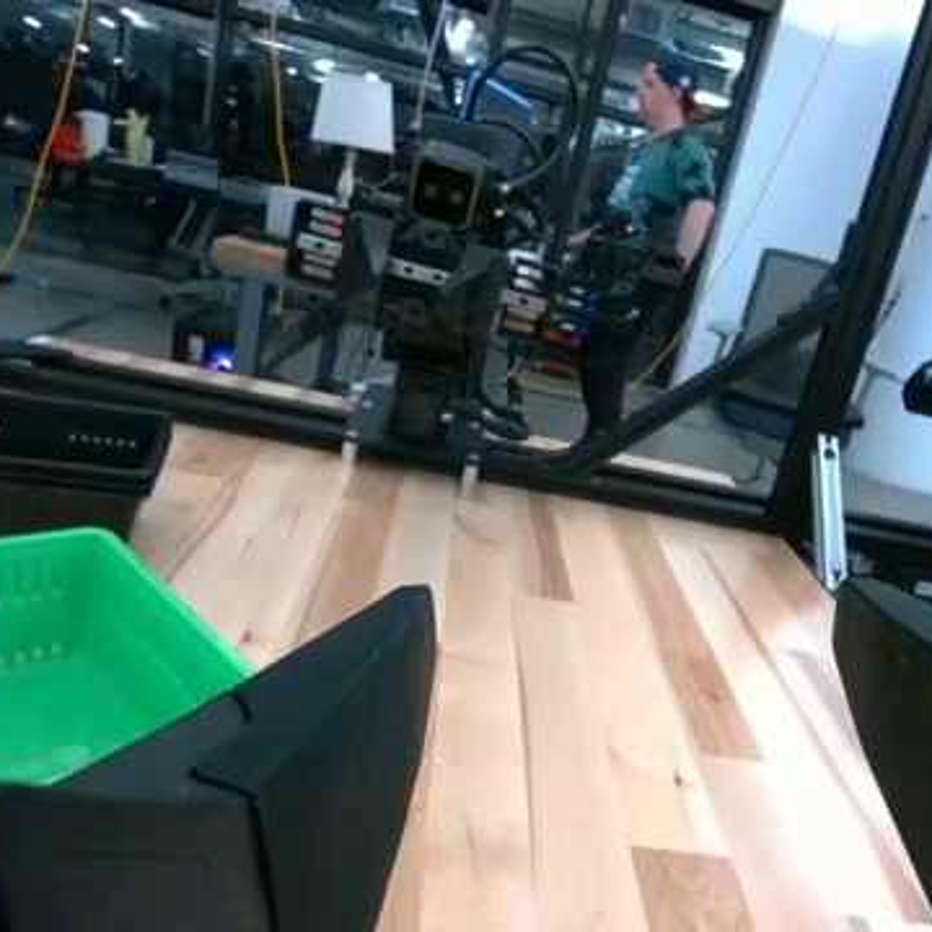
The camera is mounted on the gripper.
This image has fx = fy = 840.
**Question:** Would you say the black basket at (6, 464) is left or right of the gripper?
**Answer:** Left

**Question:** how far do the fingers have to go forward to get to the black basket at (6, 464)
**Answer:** 12.4 inches

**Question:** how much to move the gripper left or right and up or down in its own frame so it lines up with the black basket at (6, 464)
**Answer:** Left by 11.8 inches, down by 3.5 inches

